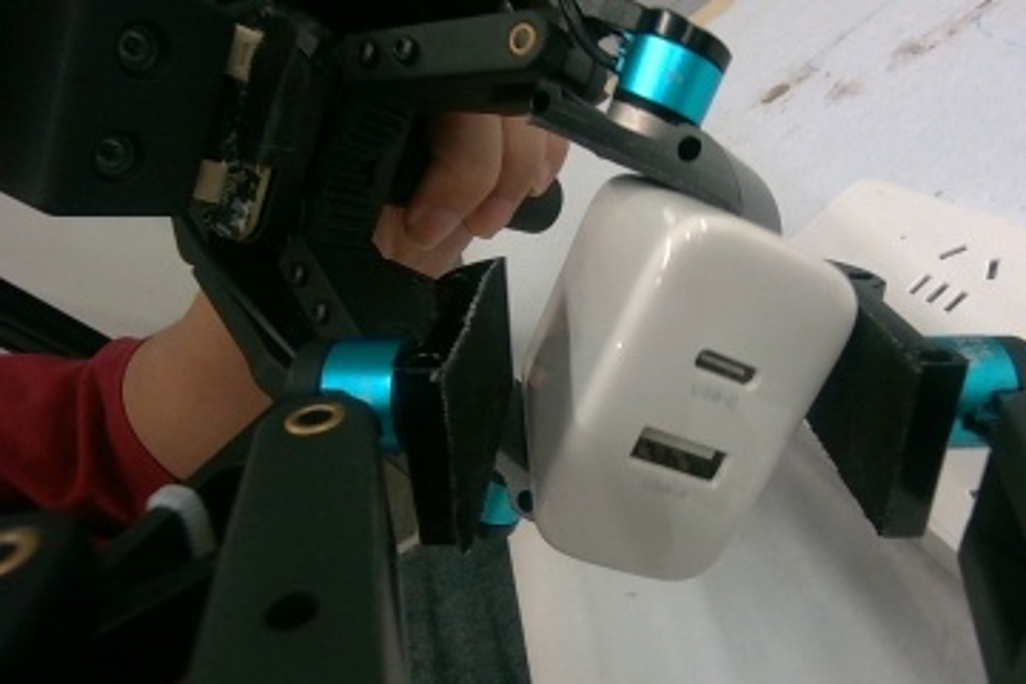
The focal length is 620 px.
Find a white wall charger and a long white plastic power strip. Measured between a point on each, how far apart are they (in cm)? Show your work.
White wall charger: at (691, 337), depth ≈ 9.9 cm
Long white plastic power strip: at (984, 277), depth ≈ 17.7 cm
Offset across the image ≈ 9.7 cm
Depth offset = 17.7 − 9.9 = 7.8 cm
Distance = √(offset across the image² + depth offset²) = √(9.7² + 7.8²) = 12.4 cm
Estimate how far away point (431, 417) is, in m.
0.079
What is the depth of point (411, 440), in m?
0.081
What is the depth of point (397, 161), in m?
0.149
